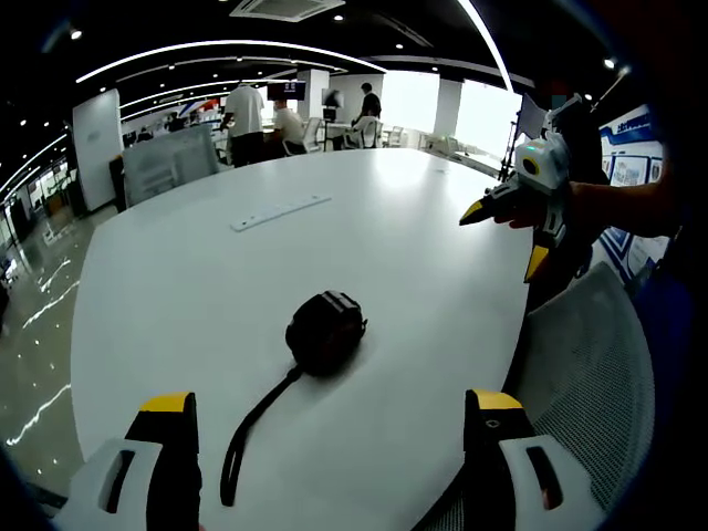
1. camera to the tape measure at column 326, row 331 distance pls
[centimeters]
about 22.3 centimeters
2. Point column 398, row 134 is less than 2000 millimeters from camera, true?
no
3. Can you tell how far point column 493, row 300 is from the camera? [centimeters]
about 36.8 centimeters
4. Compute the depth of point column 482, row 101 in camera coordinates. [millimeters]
about 3281 millimeters
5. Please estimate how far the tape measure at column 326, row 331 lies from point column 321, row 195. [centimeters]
about 53.5 centimeters
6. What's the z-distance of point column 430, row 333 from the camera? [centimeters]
about 30.7 centimeters
